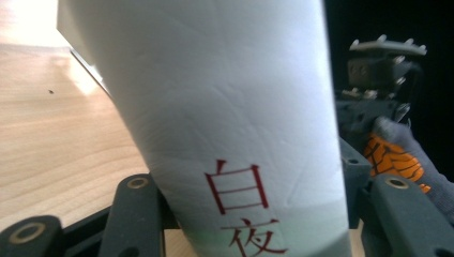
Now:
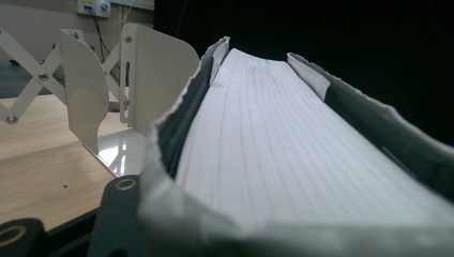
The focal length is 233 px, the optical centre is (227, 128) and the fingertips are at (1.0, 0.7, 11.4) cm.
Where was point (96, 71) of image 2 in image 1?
out of view
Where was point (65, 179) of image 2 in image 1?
[51, 84]
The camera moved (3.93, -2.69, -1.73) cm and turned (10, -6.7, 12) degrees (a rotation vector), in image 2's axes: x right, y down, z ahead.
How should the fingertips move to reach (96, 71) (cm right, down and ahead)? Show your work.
In image 1: out of view, so can't triangulate
Depth: about 23.7 cm
Right of the camera = (x - centre x) * depth / focal length = (96 - 227) * 23.7 / 233 = -13.3 cm
Down from the camera = (y - centre y) * depth / focal length = (71 - 128) * 23.7 / 233 = -5.8 cm
Offset = (right, down, depth) - fingertips = (-13.3, -5.8, 23.7) - (1.0, 0.7, 11.4) = (-14.3, -6.5, 12.3) cm
Is that point where the fingertips would close? no
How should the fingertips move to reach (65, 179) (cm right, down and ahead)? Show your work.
In image 1: (51, 84)
Lens distortion: small
Without the rotation = (51, 84) rotated by (-10, 6.7, -12) degrees = (90, 158)
Disparity in x = 90 - 65 = 25 px
Pixels from centre = 90 - 227 = -137 px
Depth = (focal length * move right - pixels from centre * move ahead) / disparity = (233 * 3.93 - (-137) * (-1.73)) / 25 = (915.69 - 237.01) / 25 = 678.68 / 25 = 27.1 cm
Right of the camera = (x - centre x) * depth / focal length = (65 - 227) * 27.1 / 233 = -18.8 cm
Down from the camera = (y - centre y) * depth / focal length = (179 - 128) * 27.1 / 233 = 5.9 cm
Offset = (right, down, depth) - fingertips = (-18.8, 5.9, 27.1) - (1.0, 0.7, 11.4) = (-19.8, 5.2, 15.7) cm
Is that point where the fingertips would close? no
